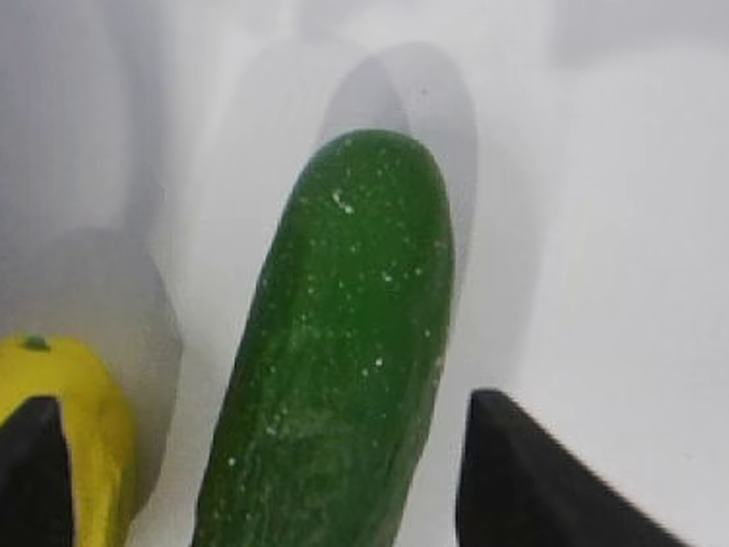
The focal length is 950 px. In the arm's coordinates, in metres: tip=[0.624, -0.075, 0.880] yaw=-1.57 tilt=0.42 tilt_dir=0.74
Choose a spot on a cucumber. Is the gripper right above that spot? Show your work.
Cucumber: pixel (324, 419)
Spot straight below the gripper: (344, 355)
Offset right in the image ≈ -0.004 m
Offset up in the image ≈ -0.012 m
Image right, in the arm's axes = (cos(yaw), sin(yaw)) = (cos(-1.57), sin(-1.57)) = (0.001, -1.000)
Image up, in the arm's axes = (-sin(yaw), cos(yaw)) = (1.000, 0.001)
Move = offset right × image right + offset up × image up = -0.004 × (0.001, -1.000) + (-0.012) × (1.000, 0.001) = (-0.012, 0.004) m
Goal = tip + move = (0.624, -0.075) + (-0.012, 0.004) = (0.612, -0.071) m
Length of the move = √((-0.012)² + 0.004²) = 0.013 m
Lined up (within 0.02 m)? 0.013 < 0.02, so yes
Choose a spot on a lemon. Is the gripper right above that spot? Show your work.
Lemon: pixel (22, 367)
Spot straight below the gripper: (344, 355)
Offset right in the image ≈ -0.074 m
Offset up in the image ≈ -0.009 m
Image right, in the arm's axes = (cos(yaw), sin(yaw)) = (cos(-1.57), sin(-1.57)) = (0.001, -1.000)
Image up, in the arm's axes = (-sin(yaw), cos(yaw)) = (1.000, 0.001)
Move = offset right × image right + offset up × image up = -0.074 × (0.001, -1.000) + (-0.009) × (1.000, 0.001) = (-0.009, 0.074) m
Goal = tip + move = (0.624, -0.075) + (-0.009, 0.074) = (0.615, -0.001) m
Length of the move = √((-0.009)² + 0.074²) = 0.075 m
Lined up (within 0.02 m)? 0.075 ≥ 0.02, so no
